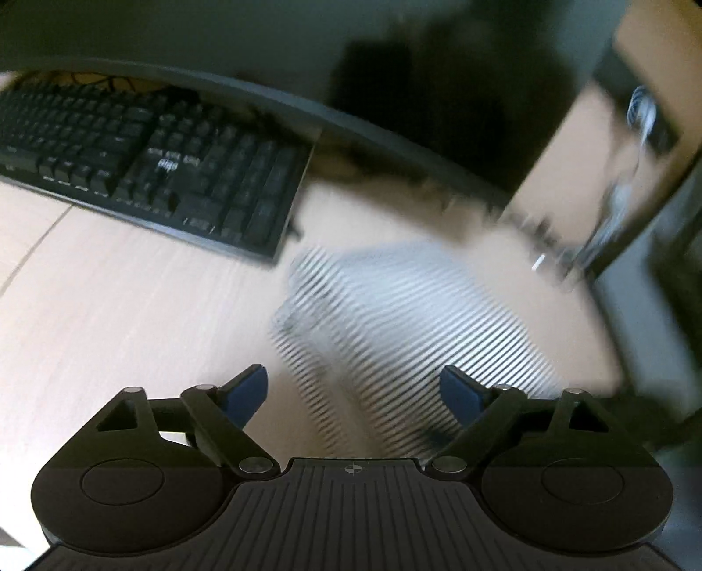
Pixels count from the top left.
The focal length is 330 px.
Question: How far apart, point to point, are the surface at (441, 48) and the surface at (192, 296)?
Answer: 25.1 centimetres

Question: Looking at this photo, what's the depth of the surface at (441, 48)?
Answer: 18.7 centimetres

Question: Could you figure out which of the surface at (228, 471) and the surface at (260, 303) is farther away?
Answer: the surface at (260, 303)

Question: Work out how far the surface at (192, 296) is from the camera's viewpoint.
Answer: 20.3 centimetres

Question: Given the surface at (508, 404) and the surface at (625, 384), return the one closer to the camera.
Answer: the surface at (508, 404)

